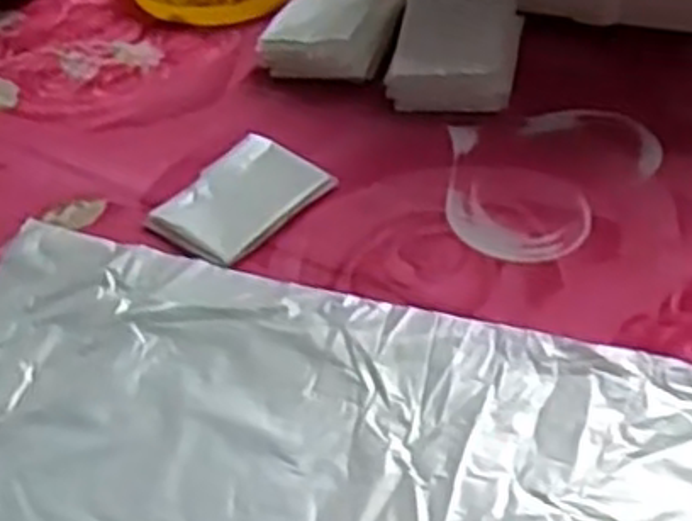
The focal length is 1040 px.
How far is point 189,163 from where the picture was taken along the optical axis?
58.9 centimetres

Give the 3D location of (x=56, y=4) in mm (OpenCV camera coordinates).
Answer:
(-194, -172, 706)

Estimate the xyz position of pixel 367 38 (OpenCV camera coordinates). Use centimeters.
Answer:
(1.3, -13.2, 61.8)

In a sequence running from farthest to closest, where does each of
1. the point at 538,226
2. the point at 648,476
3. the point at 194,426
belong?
1. the point at 538,226
2. the point at 194,426
3. the point at 648,476

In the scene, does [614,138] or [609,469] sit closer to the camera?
[609,469]

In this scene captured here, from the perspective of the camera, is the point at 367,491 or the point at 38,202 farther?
the point at 38,202

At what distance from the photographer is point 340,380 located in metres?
0.475

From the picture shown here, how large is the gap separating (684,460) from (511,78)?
0.258m

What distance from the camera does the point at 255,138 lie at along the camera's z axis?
0.593 meters

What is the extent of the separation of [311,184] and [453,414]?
0.165 meters

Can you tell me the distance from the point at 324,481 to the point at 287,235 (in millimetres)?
148

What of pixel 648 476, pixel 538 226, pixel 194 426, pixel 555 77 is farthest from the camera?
pixel 555 77

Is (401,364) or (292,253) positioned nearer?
(401,364)

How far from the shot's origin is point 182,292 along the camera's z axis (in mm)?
525

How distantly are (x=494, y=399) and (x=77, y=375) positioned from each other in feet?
0.634

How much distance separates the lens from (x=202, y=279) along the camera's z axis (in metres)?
0.528

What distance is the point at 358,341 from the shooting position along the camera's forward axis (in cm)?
48.7

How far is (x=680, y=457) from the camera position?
424 mm

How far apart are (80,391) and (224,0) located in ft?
1.049

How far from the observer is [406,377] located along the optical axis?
47.0 centimetres

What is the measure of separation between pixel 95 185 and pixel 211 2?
178 millimetres

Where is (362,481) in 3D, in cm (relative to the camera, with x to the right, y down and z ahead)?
(0.7, 9.2, 43.9)

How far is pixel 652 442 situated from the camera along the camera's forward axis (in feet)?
1.412
